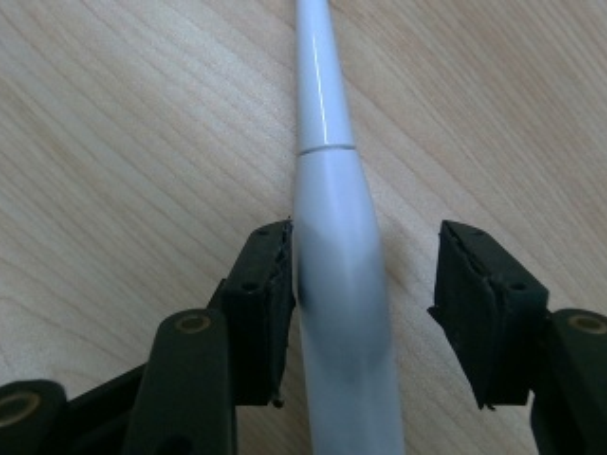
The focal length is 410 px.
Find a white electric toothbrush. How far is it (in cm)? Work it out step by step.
Location: (338, 275)
Edge pixels: (295, 233), (376, 224)
Apparent size = √((376 - 295)² + (233 - 224)²) = 81 px
Physical size ≈ 1.8 cm
Distance = focal length · physical size / apparent size = 410 · 1.8 / 81 = 9.1 cm
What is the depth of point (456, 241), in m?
0.090
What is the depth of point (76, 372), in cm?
11.5
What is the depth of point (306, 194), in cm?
9.1
